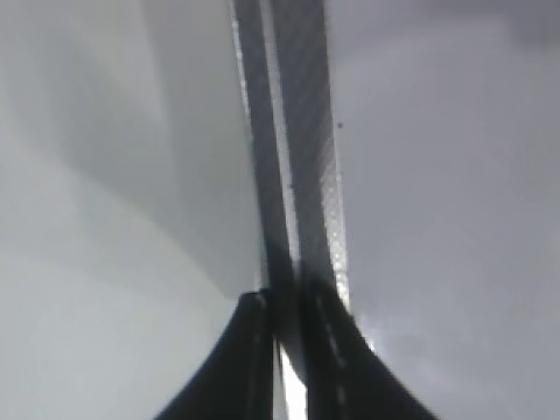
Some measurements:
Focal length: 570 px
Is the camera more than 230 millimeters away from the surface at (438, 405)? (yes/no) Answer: No.
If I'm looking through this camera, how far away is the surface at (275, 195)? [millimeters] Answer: Around 113 millimeters.
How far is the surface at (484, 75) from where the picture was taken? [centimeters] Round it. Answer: Around 10 centimeters.
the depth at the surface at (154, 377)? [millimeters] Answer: That's 140 millimeters.
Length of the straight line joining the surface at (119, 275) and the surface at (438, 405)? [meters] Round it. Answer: 0.08 meters
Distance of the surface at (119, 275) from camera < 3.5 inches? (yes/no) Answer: No.
